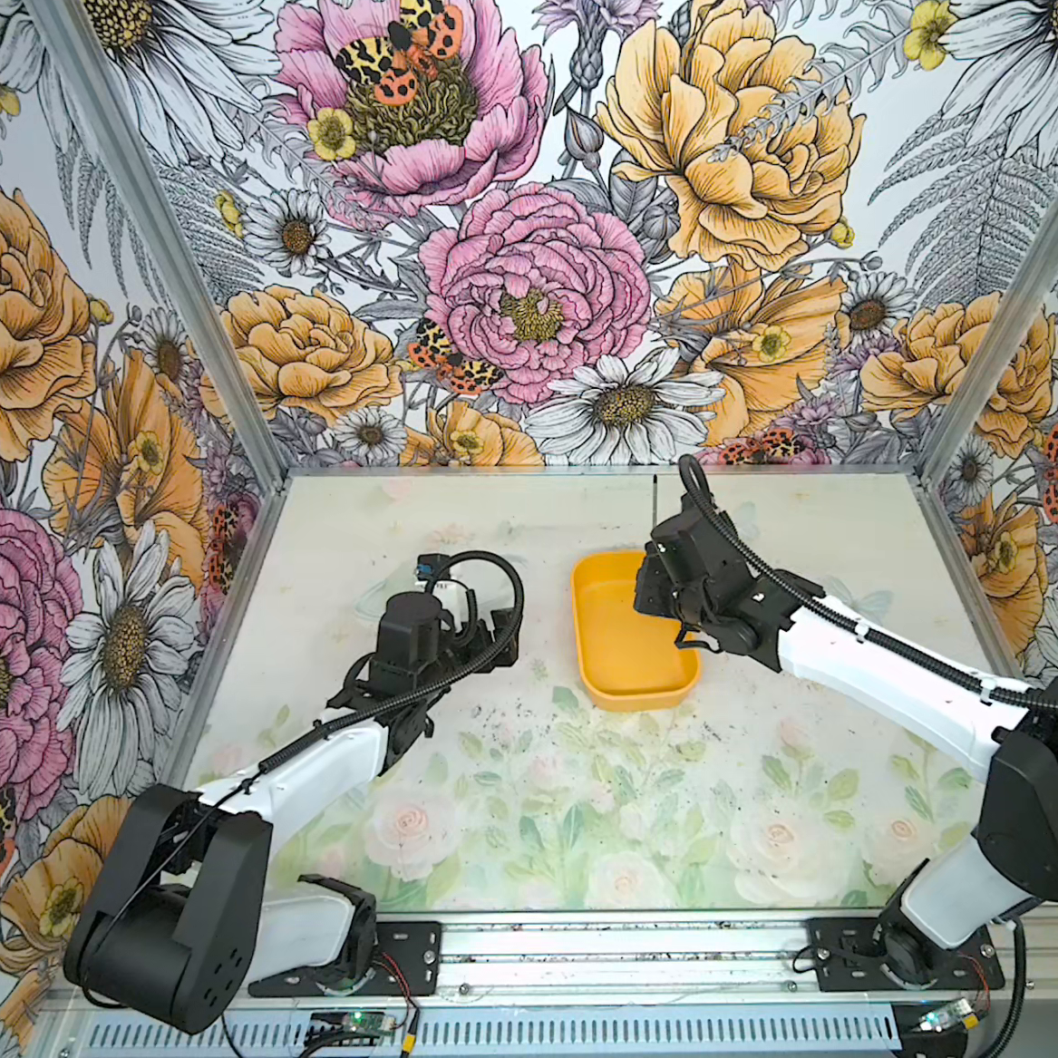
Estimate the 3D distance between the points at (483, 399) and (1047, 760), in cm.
93.1
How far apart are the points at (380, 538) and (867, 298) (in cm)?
84.6
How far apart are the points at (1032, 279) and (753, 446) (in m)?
0.470
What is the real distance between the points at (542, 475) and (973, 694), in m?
0.883
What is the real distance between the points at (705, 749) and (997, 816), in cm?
47.4
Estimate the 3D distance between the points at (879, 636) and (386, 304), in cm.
83.0
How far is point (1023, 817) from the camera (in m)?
0.448
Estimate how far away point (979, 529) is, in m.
1.143
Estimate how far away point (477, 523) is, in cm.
116.6
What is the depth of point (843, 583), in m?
1.084
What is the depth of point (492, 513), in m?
1.189
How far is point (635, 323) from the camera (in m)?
1.053
